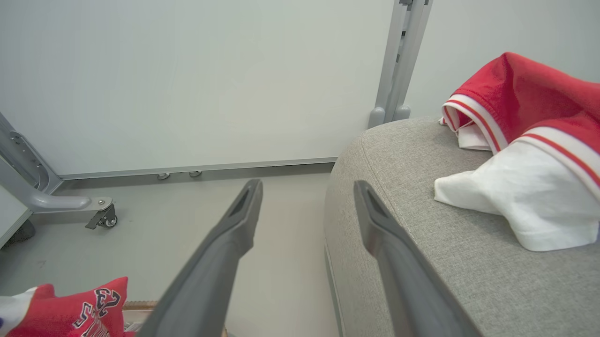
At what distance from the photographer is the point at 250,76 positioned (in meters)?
0.530

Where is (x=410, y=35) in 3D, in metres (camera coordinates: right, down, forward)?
(0.247, -0.294, 0.503)

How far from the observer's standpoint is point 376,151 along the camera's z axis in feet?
0.993

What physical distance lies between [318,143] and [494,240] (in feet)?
1.689

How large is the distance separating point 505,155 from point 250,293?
0.489 m

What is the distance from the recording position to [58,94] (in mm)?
514

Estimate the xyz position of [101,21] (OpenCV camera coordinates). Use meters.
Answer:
(-0.393, -0.290, 0.433)

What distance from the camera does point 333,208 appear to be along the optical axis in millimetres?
346

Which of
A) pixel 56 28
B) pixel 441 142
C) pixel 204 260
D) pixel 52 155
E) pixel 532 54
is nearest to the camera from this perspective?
pixel 204 260

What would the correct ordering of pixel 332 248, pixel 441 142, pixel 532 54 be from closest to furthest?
pixel 441 142
pixel 332 248
pixel 532 54

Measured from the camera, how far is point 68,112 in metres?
0.543

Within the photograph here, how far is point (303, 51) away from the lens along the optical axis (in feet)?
1.658

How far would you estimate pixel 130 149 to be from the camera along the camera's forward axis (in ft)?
2.063

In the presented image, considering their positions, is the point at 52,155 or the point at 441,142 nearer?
the point at 441,142

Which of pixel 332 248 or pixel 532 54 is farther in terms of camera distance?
pixel 532 54

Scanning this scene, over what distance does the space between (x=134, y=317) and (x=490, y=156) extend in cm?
52.9

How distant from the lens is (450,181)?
0.202m

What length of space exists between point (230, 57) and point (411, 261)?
0.543 m

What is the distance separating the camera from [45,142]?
1.929 feet

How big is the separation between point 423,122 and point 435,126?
0.82 inches

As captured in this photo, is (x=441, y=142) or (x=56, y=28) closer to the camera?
(x=441, y=142)

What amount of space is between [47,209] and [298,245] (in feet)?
2.143

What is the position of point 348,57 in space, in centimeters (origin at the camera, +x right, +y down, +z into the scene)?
(11.3, -25.1, 52.3)
